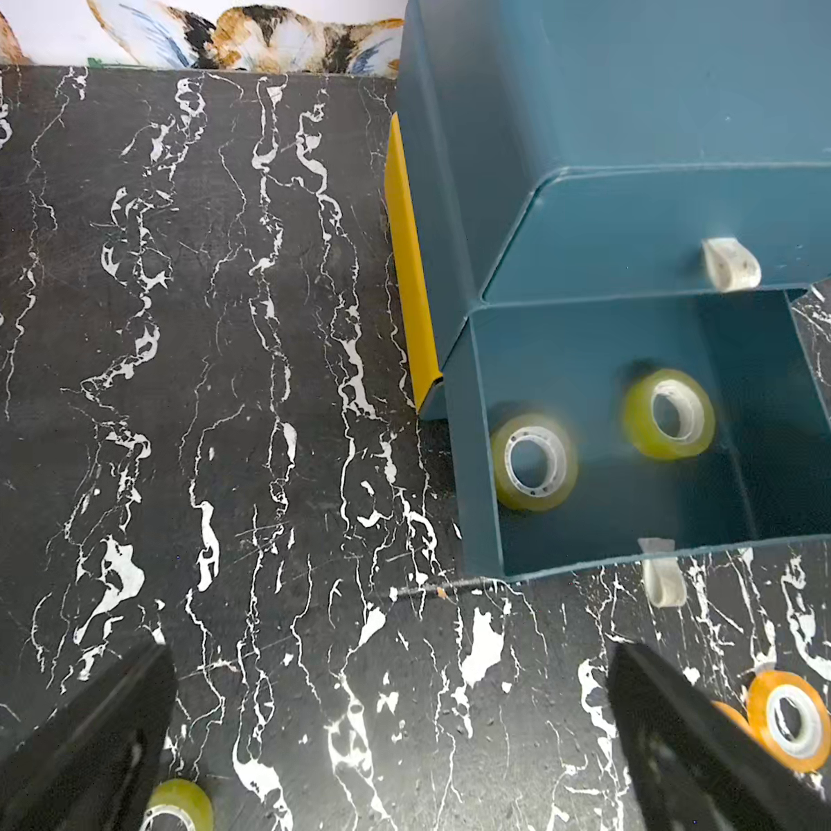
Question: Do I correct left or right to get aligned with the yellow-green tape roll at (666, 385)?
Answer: right

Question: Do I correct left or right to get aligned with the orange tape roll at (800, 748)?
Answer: right

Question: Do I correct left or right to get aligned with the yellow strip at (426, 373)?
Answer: right

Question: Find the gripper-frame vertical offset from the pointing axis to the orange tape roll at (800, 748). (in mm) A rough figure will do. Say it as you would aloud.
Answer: two hundred thirty-nine millimetres down

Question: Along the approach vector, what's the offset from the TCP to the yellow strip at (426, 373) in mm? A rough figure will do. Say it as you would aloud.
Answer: two hundred twenty millimetres

